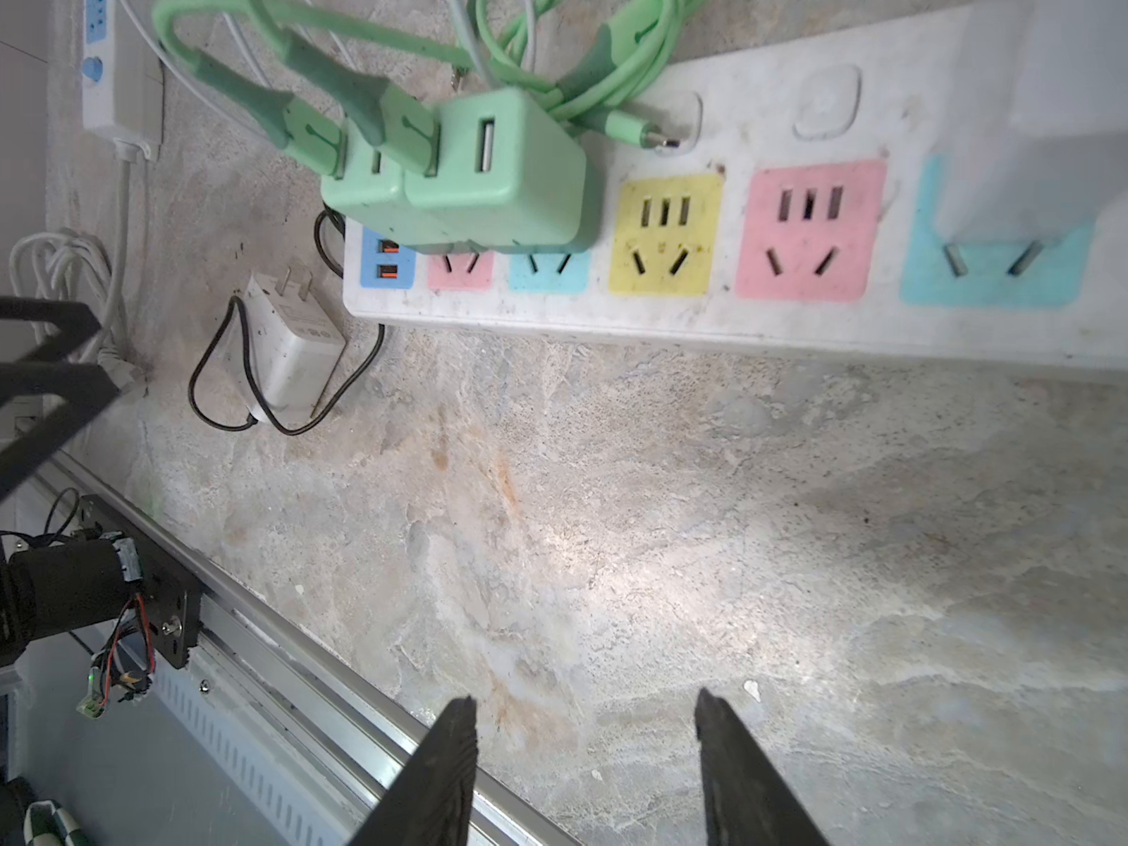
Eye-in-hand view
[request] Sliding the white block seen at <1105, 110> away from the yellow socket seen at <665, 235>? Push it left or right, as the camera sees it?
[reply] right
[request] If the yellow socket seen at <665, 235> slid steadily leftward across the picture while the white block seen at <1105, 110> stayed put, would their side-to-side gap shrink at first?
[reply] no
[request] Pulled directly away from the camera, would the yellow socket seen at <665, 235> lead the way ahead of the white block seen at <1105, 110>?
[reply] yes
